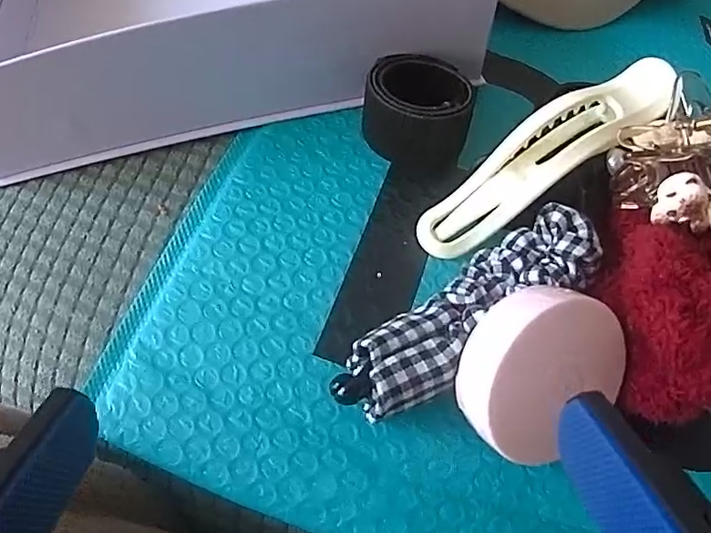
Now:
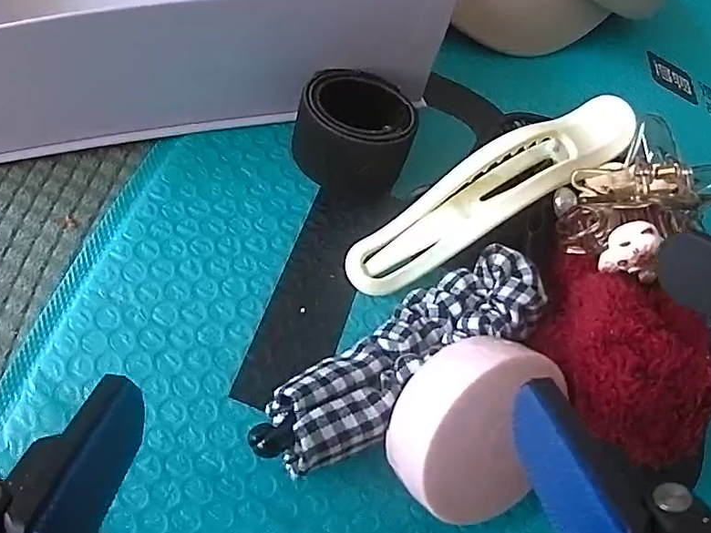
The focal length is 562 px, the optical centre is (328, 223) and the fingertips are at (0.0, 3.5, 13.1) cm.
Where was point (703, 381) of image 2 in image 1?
out of view
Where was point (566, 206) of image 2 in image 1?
[618, 165]
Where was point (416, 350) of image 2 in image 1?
[481, 302]
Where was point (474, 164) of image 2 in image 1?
[527, 129]
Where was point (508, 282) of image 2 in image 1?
[564, 237]
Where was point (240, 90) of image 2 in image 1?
[310, 81]
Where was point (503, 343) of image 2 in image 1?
[560, 291]
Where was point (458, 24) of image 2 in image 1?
[509, 3]
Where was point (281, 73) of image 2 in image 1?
[346, 62]
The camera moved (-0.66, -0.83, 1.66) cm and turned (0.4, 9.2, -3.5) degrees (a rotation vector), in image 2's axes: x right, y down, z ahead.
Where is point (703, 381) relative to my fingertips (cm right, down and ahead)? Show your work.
Same point in image 1: out of view, so can't triangulate
Estimated depth ≈ 12.5 cm
Right of the camera ≈ 10.3 cm
Down from the camera ≈ 4.4 cm
Offset = (right, down, depth) - fingertips = (10.3, 4.4, 12.5) - (0.0, 3.5, 13.1) = (10.3, 0.9, -0.6) cm
Would closing now pinch that exact spot? no
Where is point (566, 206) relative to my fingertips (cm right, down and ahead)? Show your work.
Same point in image 1: (618, 165)
Lens distortion: too large to triangulate
Estimated depth ≈ 17.8 cm
Right of the camera ≈ 8.0 cm
Down from the camera ≈ -0.6 cm
Offset = (right, down, depth) - fingertips = (8.0, -0.6, 17.8) - (0.0, 3.5, 13.1) = (8.0, -4.1, 4.7) cm
Would closing now pinch that exact spot? no
